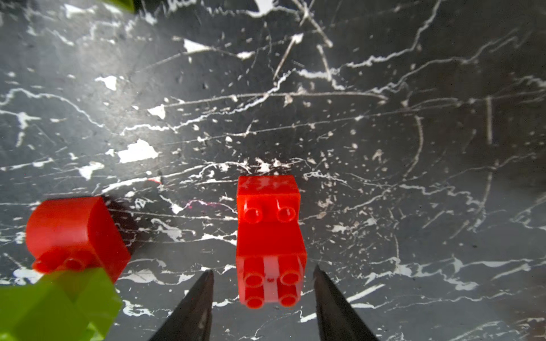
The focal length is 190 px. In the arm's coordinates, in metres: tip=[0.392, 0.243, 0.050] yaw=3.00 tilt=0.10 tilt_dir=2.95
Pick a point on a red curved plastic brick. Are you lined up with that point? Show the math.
Red curved plastic brick: at (272, 253)
Where the gripper would land: (266, 282)
Offset right in the picture: about 0.002 m
Offset up in the picture: about 0.020 m
Picture right, in the arm's axes = (cos(yaw), sin(yaw)) = (cos(3.00), sin(3.00)) = (-0.990, 0.141)
Picture up, in the arm's axes = (-sin(yaw), cos(yaw)) = (-0.141, -0.990)
Move = offset right * picture right + offset up * picture up = 0.002 * (-0.990, 0.141) + 0.020 * (-0.141, -0.990) = (-0.005, -0.020) m
New position = tip + move = (0.392, 0.243) + (-0.005, -0.020) = (0.387, 0.223) m
Length of the move = sqrt((-0.005)^2 + (-0.020)^2) = 0.021 m
Lined up (within 0.02 m)? 0.021 >= 0.02, so no
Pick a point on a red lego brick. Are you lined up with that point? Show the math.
Red lego brick: at (74, 240)
Where the gripper would land: (266, 282)
Offset right in the picture: about -0.097 m
Offset up in the picture: about 0.014 m
Picture right, in the arm's axes = (cos(yaw), sin(yaw)) = (cos(3.00), sin(3.00)) = (-0.990, 0.141)
Picture up, in the arm's axes = (-sin(yaw), cos(yaw)) = (-0.141, -0.990)
Move = offset right * picture right + offset up * picture up = -0.097 * (-0.990, 0.141) + 0.014 * (-0.141, -0.990) = (0.094, -0.028) m
New position = tip + move = (0.392, 0.243) + (0.094, -0.028) = (0.486, 0.215) m
Length of the move = sqrt(0.094^2 + (-0.028)^2) = 0.098 m
Lined up (within 0.02 m)? 0.098 >= 0.02, so no
